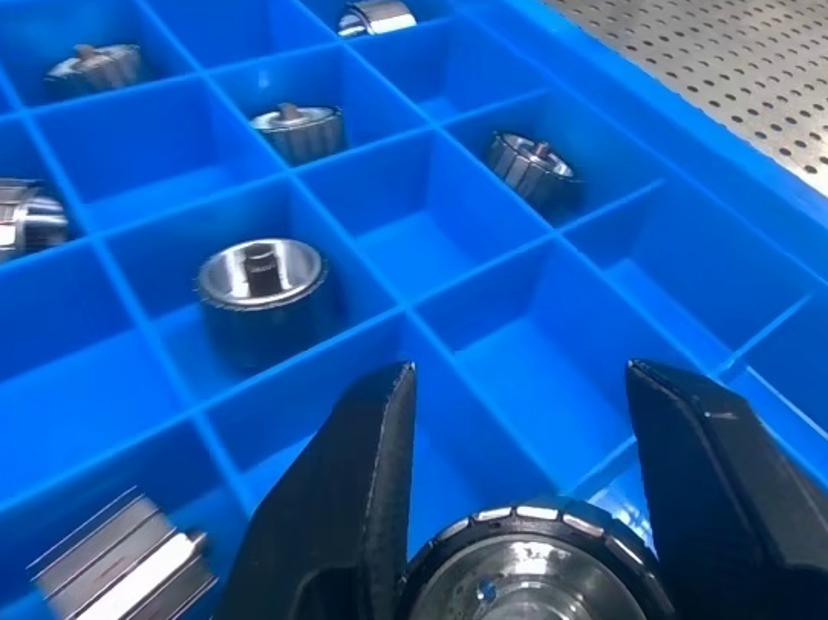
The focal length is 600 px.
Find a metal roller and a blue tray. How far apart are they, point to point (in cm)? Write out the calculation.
Metal roller: at (527, 164), depth ≈ 20.2 cm
Blue tray: at (521, 368), depth ≈ 18.2 cm
Gap across the image ≈ 6.7 cm
Depth gap = 20.2 - 18.2 = 2.0 cm
Total distance = sqrt(gap across the image^2 + depth gap^2) = sqrt(6.7^2 + 2.0^2) = 7.0 cm
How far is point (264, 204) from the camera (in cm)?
17.1
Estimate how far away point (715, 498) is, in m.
0.069
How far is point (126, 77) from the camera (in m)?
0.208
